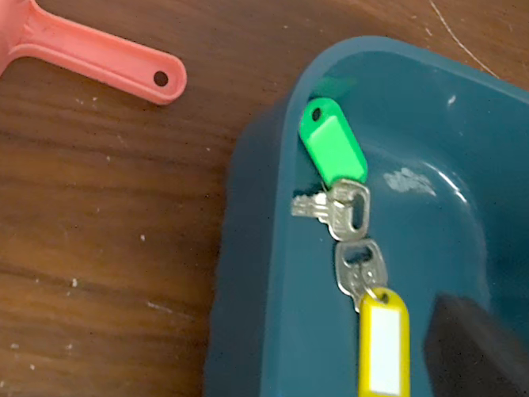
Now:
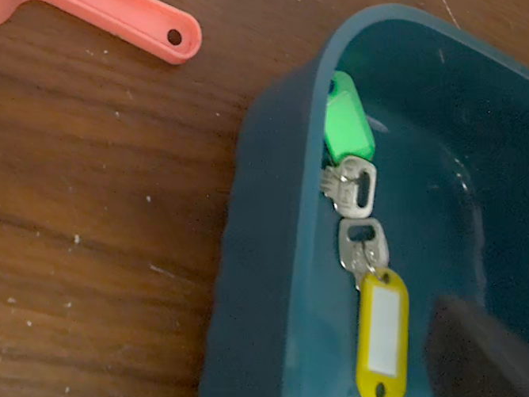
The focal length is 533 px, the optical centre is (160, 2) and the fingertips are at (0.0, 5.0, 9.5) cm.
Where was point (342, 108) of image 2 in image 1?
[331, 134]
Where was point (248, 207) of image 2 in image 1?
[236, 241]
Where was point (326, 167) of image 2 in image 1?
[317, 194]
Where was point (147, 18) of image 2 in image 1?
[133, 63]
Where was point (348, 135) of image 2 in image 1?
[340, 159]
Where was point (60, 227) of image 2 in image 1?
[58, 272]
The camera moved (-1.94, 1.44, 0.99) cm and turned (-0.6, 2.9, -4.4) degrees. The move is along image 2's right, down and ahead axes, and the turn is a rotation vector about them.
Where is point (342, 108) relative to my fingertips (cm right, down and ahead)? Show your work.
In image 1: (331, 134)
Lens distortion: small
Corrected for the turn = (331, 134) rotated by (0.6, -2.9, 4.4) degrees = (291, 138)
Parallax in x = 291 - 342 = -51 px
Pixels from centre = 291 - 160 = 131 px
Depth = (focal length * move right - pixels from centre * move ahead) / parallax = (533 * (-1.94) - 131 * 0.99) / (-51) = (-1034.02 - 129.69) / (-51) = -1163.71 / (-51) = 22.8 cm
Right of the camera ≈ 7.7 cm
Down from the camera ≈ 4.2 cm
From the fingertips = (right, down, depth) - fingertips = (7.7, 4.2, 22.8) - (0.0, 5.0, 9.5) = (7.7, -0.8, 13.3) cm
Would the fingertips close on that exact spot? no
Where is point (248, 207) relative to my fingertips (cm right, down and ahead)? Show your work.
In image 1: (236, 241)
Lens distortion: small
Corrected for the turn = (236, 241) rotated by (0.6, -2.9, 4.4) degrees = (190, 237)
Parallax in x = 190 - 248 = -58 px
Pixels from centre = 190 - 160 = 30 px
Depth = (focal length * move right - pixels from centre * move ahead) / parallax = (533 * (-1.94) - 30 * 0.99) / (-58) = (-1034.02 - 29.7) / (-58) = -1063.72 / (-58) = 18.3 cm
Right of the camera ≈ 3.0 cm
Down from the camera ≈ 6.5 cm
From the fingertips = (right, down, depth) - fingertips = (3.0, 6.5, 18.3) - (0.0, 5.0, 9.5) = (3.0, 1.5, 8.8) cm
Would the fingertips close on that exact spot? no
